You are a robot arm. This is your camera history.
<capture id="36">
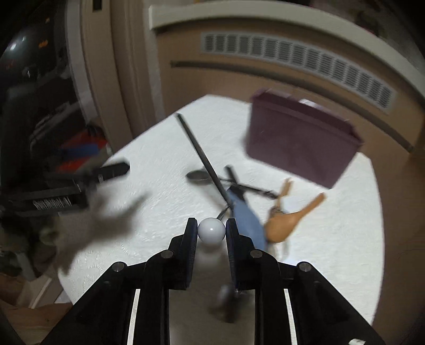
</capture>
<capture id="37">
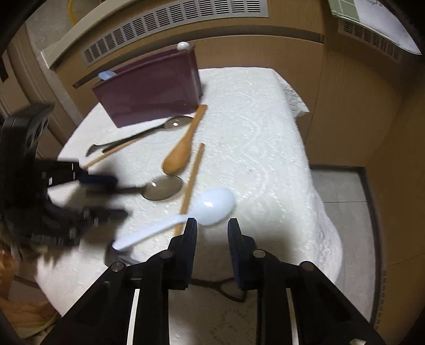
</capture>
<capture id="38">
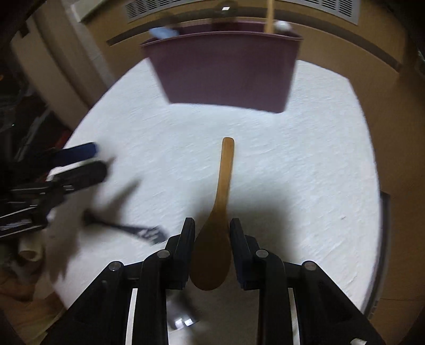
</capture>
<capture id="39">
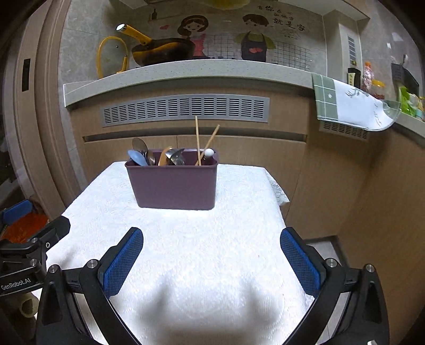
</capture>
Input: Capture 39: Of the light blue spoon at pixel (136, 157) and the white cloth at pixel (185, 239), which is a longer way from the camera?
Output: The light blue spoon.
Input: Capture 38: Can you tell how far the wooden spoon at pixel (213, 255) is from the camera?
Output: About 121 millimetres.
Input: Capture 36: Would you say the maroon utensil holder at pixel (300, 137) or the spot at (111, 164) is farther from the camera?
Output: The maroon utensil holder at pixel (300, 137).
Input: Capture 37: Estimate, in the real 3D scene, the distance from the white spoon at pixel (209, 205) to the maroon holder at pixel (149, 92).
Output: About 195 millimetres.
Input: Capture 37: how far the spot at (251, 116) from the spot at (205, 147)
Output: About 86 millimetres.
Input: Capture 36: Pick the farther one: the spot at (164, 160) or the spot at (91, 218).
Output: The spot at (164, 160).
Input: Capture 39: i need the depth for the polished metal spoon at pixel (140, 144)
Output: About 341 millimetres.
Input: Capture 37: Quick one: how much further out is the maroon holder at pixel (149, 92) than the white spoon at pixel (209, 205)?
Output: About 64 millimetres.
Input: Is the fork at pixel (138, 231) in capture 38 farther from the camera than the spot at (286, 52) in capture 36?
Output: No.
